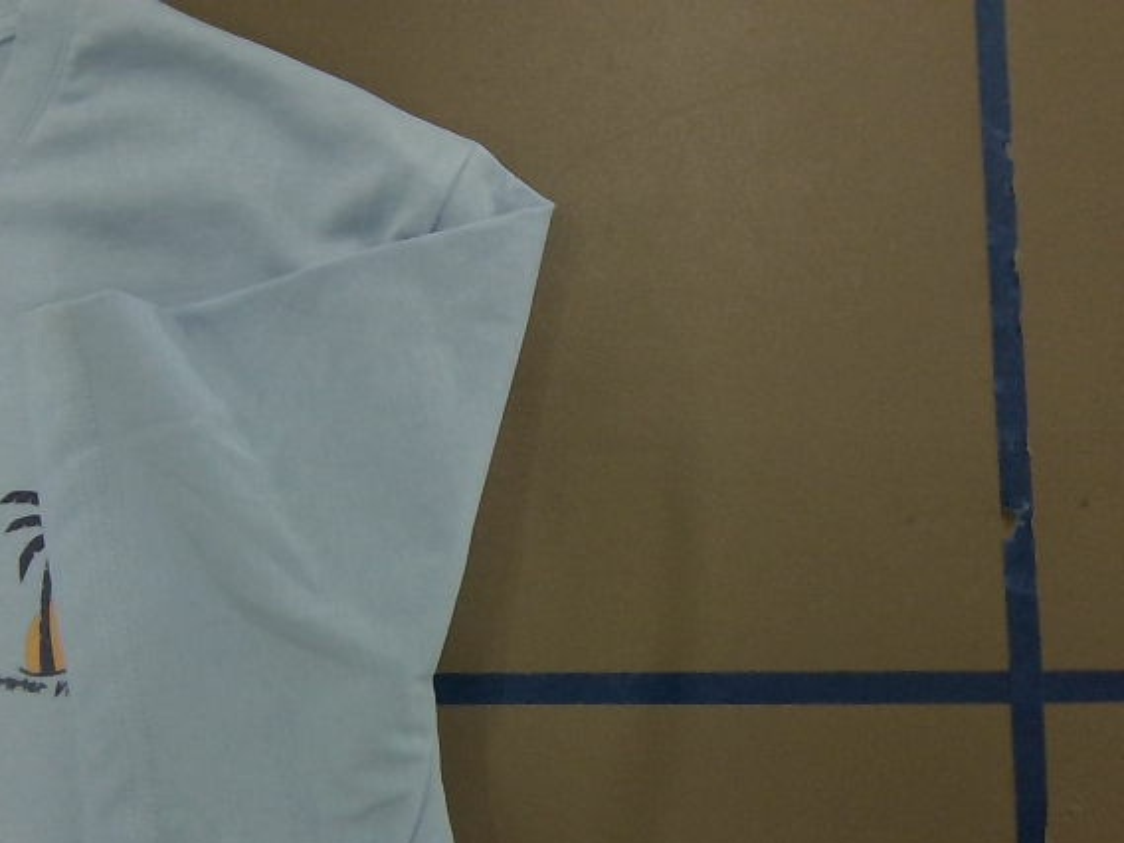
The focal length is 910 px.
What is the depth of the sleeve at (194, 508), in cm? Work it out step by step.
True size: about 13.5 cm
Edges: (41, 501), (472, 522)
Apparent size = sqrt((472 - 41)^2 + (522 - 501)^2) = 432 px
Distance = focal length * true size / apparent size = 910 * 13.5 / 432 = 28.4 cm
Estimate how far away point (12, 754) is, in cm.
28.0
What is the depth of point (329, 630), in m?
0.280
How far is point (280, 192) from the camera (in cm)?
29.9
